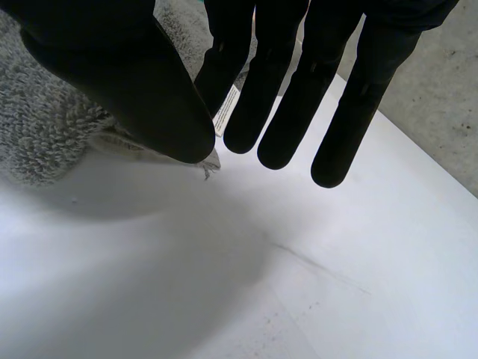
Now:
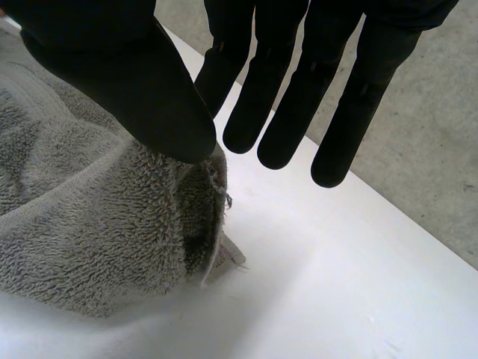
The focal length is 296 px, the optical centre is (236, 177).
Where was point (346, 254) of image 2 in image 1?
[458, 260]
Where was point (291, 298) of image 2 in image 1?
[415, 299]
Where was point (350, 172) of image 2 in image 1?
[443, 170]
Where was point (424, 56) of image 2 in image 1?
out of view
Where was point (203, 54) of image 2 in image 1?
hidden
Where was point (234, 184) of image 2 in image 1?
hidden
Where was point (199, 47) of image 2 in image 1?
hidden
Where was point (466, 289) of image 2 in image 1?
out of view
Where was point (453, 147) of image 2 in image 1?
out of view
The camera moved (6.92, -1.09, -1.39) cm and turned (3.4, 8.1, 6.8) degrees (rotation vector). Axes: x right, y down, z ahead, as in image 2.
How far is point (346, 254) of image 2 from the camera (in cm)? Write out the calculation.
In image 1: (458, 260)
Lens distortion: small
Without the rotation = (458, 260) rotated by (-3.4, -8.1, -6.8) degrees = (410, 248)
Disparity in x = 410 - 346 = 64 px
Pixels from centre = 410 - 236 = 174 px
Depth = (focal length * move right - pixels from centre * move ahead) / disparity = (296 * 6.92 - 174 * (-1.39)) / 64 = (2048.32 - (-241.86)) / 64 = 2290.18 / 64 = 35.8 cm
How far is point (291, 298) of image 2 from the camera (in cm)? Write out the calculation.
In image 1: (415, 299)
Lens distortion: small
Without the rotation = (415, 299) rotated by (-3.4, -8.1, -6.8) degrees = (379, 291)
Disparity in x = 379 - 291 = 88 px
Pixels from centre = 379 - 236 = 143 px
Depth = (focal length * move right - pixels from centre * move ahead) / disparity = (296 * 6.92 - 143 * (-1.39)) / 88 = (2048.32 - (-198.77)) / 88 = 2247.09 / 88 = 25.5 cm
